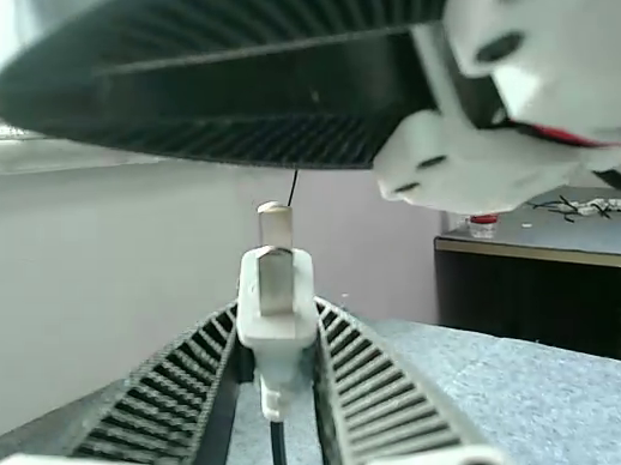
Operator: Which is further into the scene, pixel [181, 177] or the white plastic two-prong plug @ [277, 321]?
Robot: pixel [181, 177]
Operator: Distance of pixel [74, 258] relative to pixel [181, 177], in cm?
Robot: around 15.4 centimetres
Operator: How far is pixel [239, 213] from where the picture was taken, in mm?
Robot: around 705 millimetres
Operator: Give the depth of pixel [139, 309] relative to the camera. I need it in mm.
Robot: around 598 millimetres
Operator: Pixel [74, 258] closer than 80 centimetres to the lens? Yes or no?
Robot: yes
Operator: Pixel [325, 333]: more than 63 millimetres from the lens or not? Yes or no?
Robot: yes
